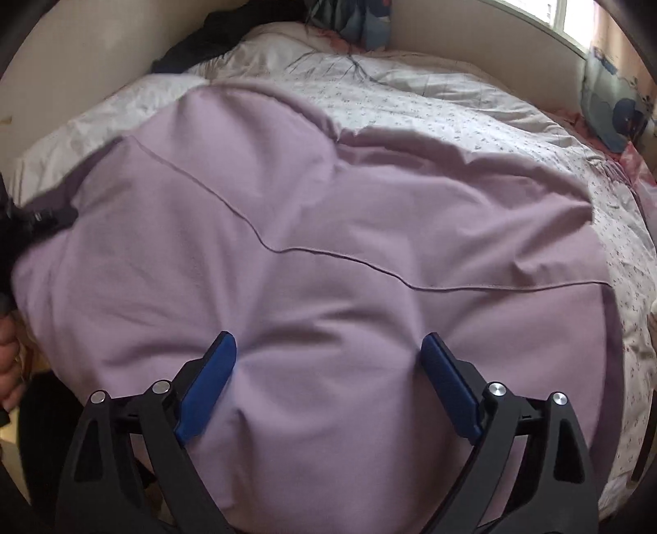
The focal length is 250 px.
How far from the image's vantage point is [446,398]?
0.080 metres

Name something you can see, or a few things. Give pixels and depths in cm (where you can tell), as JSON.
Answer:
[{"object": "large lilac garment", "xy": [329, 230]}, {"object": "small-flowered sheet", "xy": [513, 123], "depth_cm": 47.9}]

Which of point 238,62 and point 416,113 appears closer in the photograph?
point 416,113

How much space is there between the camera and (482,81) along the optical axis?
1.868 ft

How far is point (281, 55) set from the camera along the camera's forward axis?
0.592 meters

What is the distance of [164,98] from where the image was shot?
0.406m

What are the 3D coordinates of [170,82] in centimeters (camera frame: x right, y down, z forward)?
(-40.6, -48.3, 42.7)

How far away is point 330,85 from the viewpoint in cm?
47.3

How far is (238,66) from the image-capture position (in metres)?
0.573

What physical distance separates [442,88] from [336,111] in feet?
1.302

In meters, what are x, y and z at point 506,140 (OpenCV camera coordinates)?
(0.418, -0.301, 0.428)

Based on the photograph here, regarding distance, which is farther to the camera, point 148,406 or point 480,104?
point 480,104

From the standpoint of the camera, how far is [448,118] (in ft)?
1.517

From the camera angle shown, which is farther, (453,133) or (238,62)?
(238,62)

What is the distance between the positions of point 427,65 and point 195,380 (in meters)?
1.006

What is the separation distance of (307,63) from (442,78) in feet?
1.382

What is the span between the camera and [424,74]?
0.568 metres

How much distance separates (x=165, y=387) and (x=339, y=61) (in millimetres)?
880
